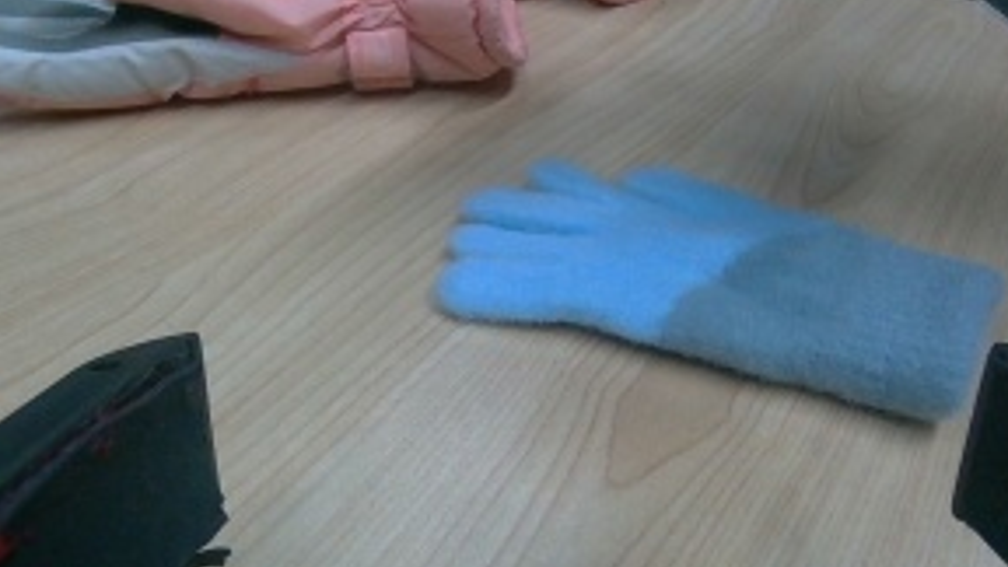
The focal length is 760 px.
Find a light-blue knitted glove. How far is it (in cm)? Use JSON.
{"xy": [656, 260], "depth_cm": 19.4}
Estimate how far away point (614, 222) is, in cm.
21.0
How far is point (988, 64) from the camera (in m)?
0.320
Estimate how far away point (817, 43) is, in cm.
33.4
